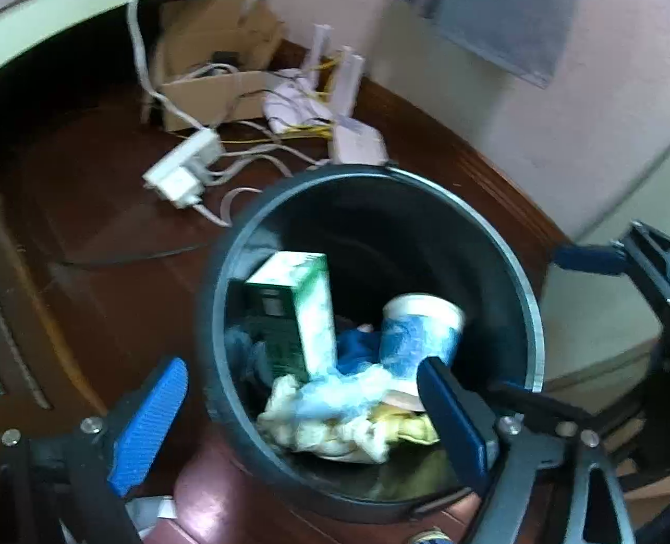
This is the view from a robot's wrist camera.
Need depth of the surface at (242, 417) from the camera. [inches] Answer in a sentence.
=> Measured from the camera, the surface at (242, 417) is 5.6 in away.
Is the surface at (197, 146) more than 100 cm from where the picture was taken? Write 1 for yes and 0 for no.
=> 0
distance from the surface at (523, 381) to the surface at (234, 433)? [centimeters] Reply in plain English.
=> Straight-line distance, the surface at (523, 381) to the surface at (234, 433): 19.7 cm.
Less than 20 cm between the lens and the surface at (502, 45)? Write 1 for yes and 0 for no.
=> 0
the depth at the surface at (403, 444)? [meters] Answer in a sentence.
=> Along the camera's viewing axis, the surface at (403, 444) is 0.241 m out.
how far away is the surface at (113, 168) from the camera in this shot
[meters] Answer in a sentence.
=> In this image, the depth of the surface at (113, 168) is roughly 0.459 m.
